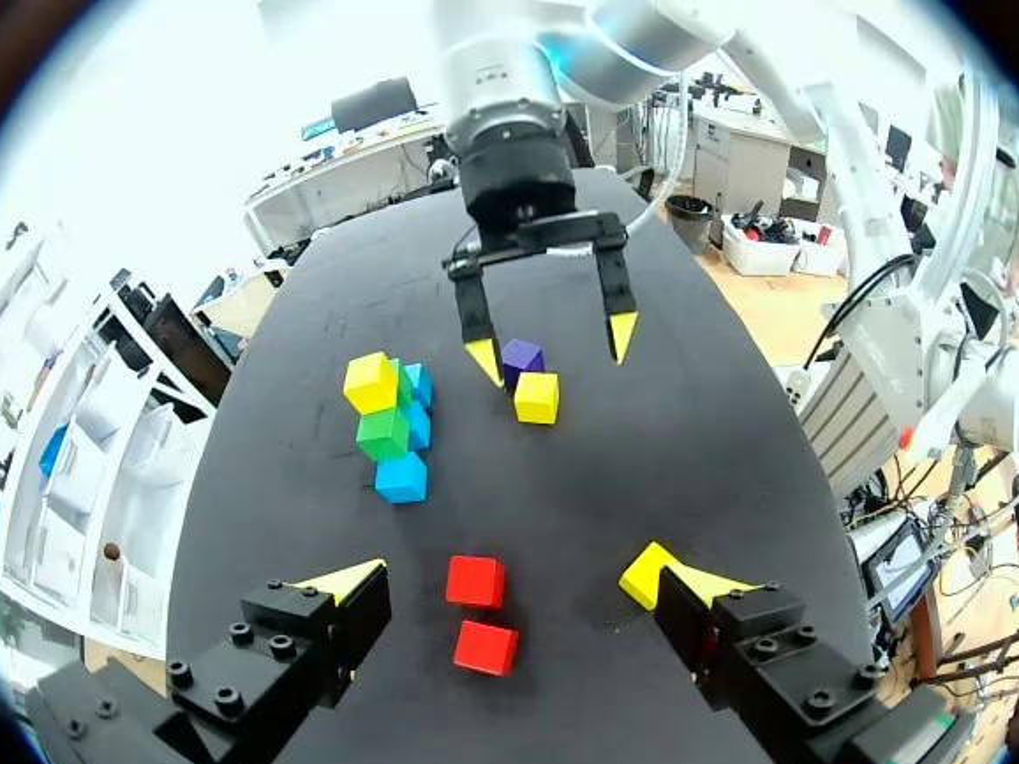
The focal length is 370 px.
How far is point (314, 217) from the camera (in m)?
2.484
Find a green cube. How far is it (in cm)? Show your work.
Pixel: (385, 431)
Edges: (382, 411), (382, 459)
Span in pixels = 459 - 411 = 48 px
Actual span ≈ 3.6 cm
Distance = focal length * actual span / span in pixels = 370 * 3.6 / 48 = 27.8 cm
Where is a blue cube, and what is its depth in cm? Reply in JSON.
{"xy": [401, 477], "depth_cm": 26.6}
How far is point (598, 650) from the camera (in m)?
0.208
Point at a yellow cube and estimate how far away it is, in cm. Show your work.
Pixel: (536, 389)
Edges: (535, 373), (535, 422)
Span in pixels = 422 - 373 = 49 px
Actual span ≈ 4.0 cm
Distance = focal length * actual span / span in pixels = 370 * 4.0 / 49 = 30.2 cm
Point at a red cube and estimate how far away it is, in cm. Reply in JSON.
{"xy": [487, 648], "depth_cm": 19.3}
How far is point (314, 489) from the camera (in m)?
0.306
